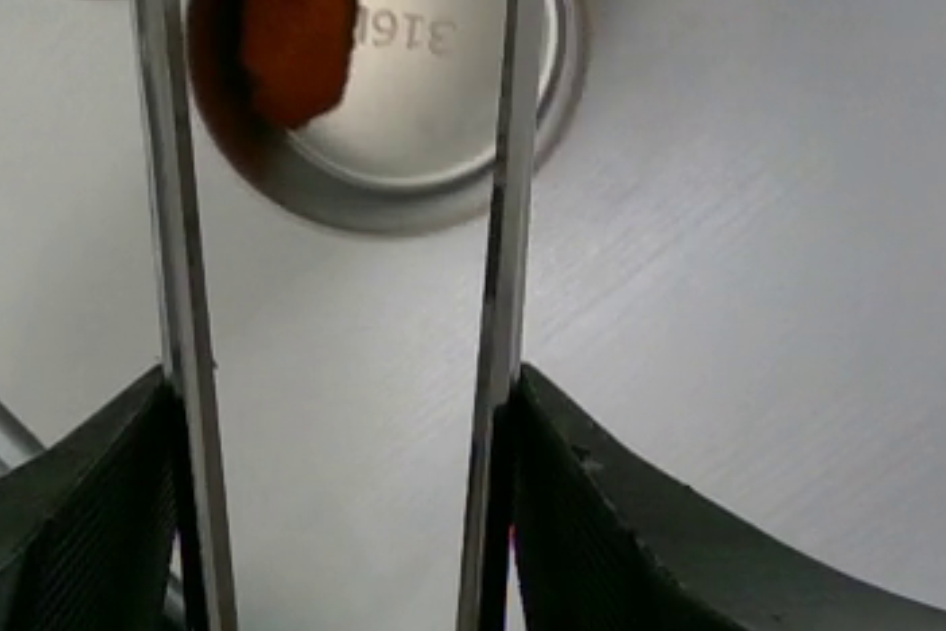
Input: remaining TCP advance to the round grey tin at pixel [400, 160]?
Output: Approx. 0.160 m
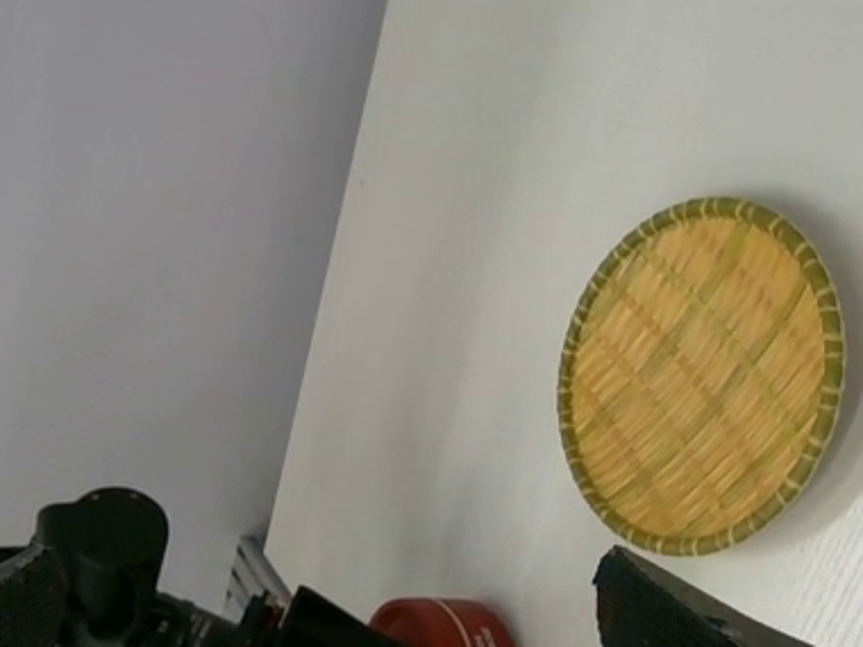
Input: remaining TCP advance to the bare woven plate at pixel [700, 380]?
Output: Approx. 0.231 m
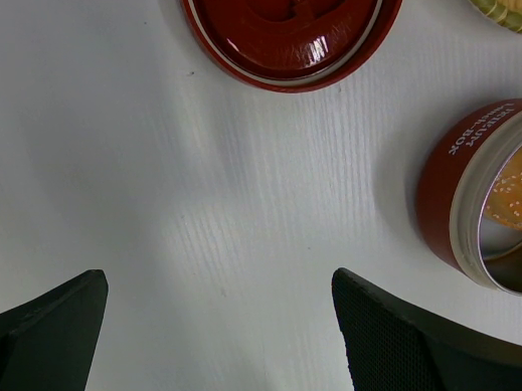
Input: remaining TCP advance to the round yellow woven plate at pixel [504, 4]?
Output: Approx. 0.146 m
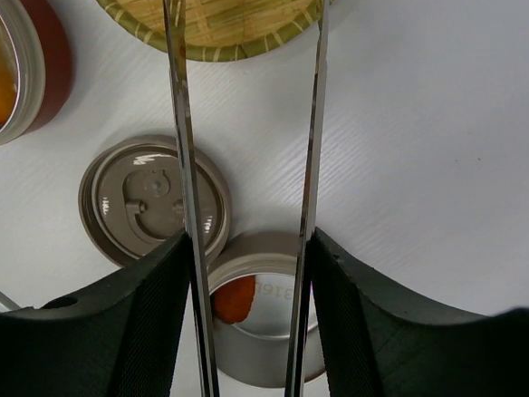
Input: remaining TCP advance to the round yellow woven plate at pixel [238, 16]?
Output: Approx. 0.136 m
